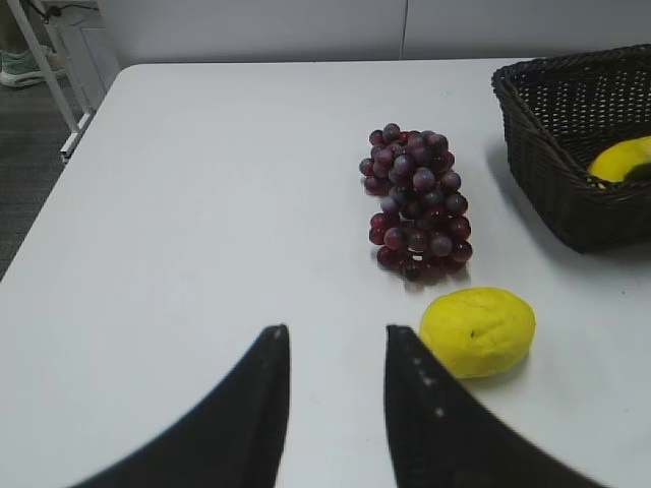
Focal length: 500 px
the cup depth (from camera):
not visible
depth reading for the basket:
37 cm
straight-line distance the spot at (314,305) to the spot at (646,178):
28 cm
